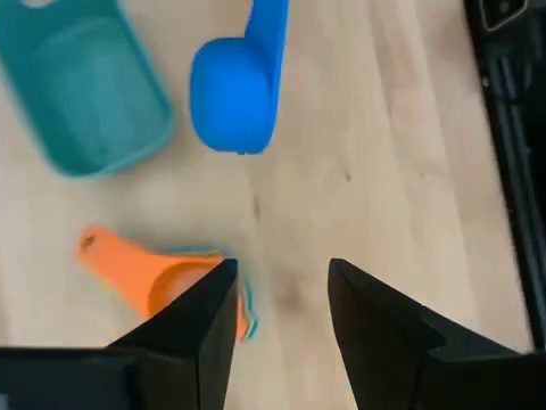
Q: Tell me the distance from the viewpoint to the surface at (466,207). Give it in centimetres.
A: about 36.0 centimeters
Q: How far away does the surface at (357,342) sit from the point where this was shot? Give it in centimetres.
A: about 8.5 centimeters
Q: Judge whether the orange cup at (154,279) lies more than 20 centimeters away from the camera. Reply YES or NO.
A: YES
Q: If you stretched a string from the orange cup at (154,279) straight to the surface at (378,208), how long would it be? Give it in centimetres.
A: about 20.9 centimeters
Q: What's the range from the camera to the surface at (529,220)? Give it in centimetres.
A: about 36.3 centimeters
